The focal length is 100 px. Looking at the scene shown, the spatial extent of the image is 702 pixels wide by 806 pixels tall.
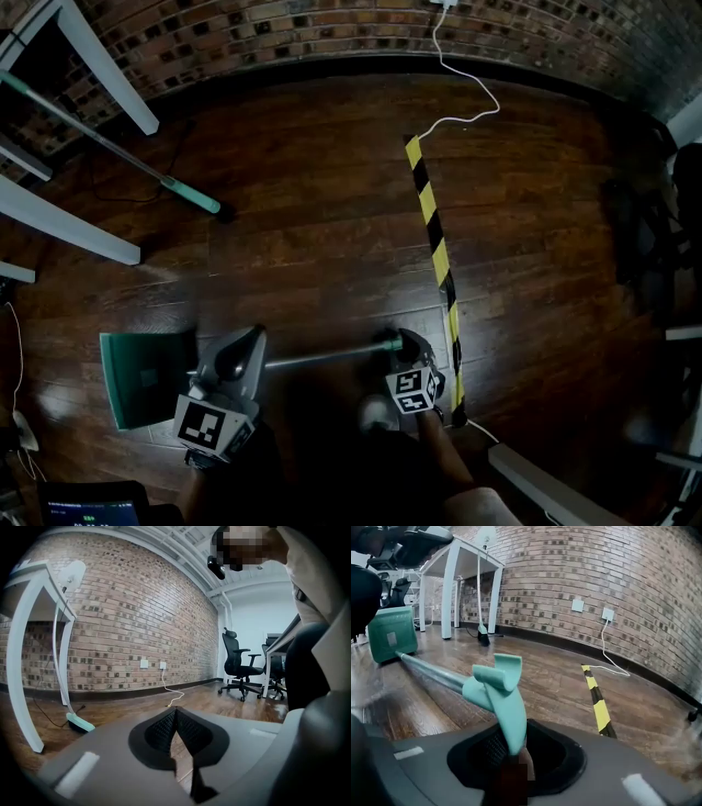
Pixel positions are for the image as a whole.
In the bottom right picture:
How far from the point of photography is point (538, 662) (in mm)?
449

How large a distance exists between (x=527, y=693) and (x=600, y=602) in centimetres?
91.0

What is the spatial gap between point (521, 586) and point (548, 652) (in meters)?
0.712

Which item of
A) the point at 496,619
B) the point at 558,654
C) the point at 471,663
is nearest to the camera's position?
the point at 471,663

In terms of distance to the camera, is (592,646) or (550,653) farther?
(592,646)

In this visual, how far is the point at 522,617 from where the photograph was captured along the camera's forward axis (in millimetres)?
928

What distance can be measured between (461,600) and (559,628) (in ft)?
4.508

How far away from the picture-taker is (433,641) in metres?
0.524

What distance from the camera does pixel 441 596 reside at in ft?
4.230

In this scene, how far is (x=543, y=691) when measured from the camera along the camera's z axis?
0.265 metres

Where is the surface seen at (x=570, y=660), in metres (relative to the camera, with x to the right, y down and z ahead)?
(0.261, -0.035, 0.585)

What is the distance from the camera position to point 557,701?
23.6cm

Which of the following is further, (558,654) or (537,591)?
(537,591)

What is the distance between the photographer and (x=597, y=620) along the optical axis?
2.292 ft

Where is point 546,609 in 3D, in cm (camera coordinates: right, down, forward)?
(18.1, -49.7, 82.7)

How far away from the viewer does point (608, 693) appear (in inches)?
12.01

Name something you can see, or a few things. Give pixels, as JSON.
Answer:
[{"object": "pole", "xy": [432, 672]}, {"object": "pan", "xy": [392, 638]}]

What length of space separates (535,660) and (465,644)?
42.5 cm
